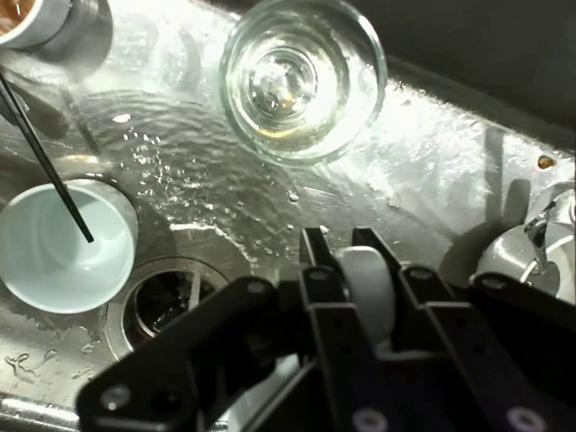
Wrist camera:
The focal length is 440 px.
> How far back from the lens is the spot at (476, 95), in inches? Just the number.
13.9
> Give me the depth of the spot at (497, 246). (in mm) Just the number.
357
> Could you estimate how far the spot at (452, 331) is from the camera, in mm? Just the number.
96
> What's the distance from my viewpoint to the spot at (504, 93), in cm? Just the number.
35.4
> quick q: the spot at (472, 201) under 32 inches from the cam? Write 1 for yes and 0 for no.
1
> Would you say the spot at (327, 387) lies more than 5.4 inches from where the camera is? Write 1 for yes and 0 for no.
0
